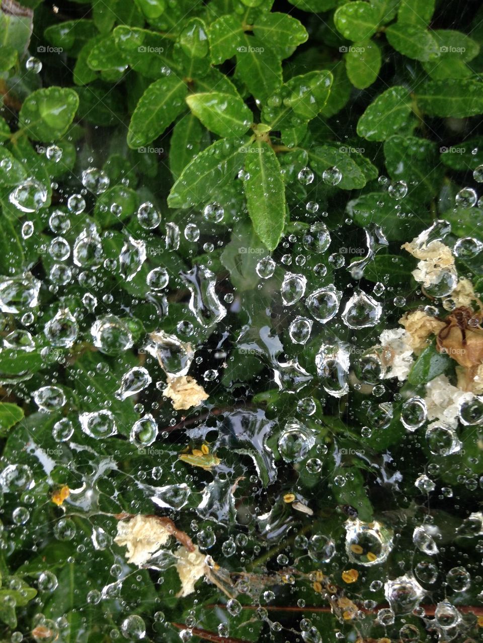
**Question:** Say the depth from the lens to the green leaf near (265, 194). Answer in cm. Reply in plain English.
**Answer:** Around 12.7 cm.

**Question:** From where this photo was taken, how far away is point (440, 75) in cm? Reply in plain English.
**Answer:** The depth is 12.7 cm.

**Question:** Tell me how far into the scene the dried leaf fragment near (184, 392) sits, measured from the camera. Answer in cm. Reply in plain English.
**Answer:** Roughly 13.6 cm.

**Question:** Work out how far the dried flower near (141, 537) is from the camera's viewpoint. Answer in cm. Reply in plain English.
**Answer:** Somewhere near 13.9 cm.

